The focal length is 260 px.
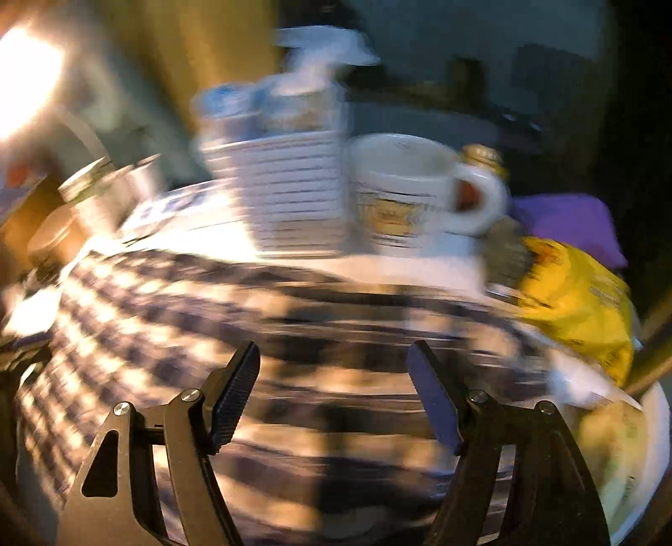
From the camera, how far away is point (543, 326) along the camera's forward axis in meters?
0.14

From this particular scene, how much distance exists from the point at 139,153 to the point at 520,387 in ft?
1.49

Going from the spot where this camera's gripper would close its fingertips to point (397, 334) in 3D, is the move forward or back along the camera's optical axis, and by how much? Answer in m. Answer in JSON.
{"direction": "forward", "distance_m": 0.040}

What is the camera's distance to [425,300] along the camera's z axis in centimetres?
18.9

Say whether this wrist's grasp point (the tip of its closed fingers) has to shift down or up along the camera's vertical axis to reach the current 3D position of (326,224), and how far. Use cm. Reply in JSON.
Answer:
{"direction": "up", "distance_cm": 7.6}

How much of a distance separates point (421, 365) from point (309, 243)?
0.15 metres

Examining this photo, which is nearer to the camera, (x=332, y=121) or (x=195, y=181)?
(x=332, y=121)

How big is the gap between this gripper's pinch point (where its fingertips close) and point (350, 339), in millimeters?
39

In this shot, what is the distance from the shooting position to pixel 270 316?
0.18 metres

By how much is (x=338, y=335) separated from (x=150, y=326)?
15.4 cm

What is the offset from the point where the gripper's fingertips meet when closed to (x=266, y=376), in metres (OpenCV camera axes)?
(-0.042, 0.026, 0.018)

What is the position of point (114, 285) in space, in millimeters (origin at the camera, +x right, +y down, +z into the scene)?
(-234, 12, 204)

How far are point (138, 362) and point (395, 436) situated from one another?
18.8 centimetres

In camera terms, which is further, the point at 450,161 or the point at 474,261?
the point at 474,261

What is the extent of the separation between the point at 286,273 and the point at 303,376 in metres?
0.09

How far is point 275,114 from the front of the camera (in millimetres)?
140

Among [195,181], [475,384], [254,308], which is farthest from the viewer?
[195,181]

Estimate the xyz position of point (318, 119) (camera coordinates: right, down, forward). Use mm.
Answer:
(-9, -97, 143)

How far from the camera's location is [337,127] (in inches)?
5.82

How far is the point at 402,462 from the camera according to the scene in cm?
10.5

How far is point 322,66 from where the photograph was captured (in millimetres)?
164

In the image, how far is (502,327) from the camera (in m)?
0.16

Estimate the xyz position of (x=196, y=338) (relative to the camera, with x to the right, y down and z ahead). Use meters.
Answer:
(-0.096, 0.045, 0.162)

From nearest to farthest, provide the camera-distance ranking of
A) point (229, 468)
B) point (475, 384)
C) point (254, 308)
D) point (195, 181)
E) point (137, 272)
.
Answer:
point (229, 468), point (475, 384), point (254, 308), point (137, 272), point (195, 181)

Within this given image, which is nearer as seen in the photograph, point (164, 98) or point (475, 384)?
point (475, 384)

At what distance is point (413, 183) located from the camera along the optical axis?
0.17 m

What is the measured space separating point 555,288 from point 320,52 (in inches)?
10.53
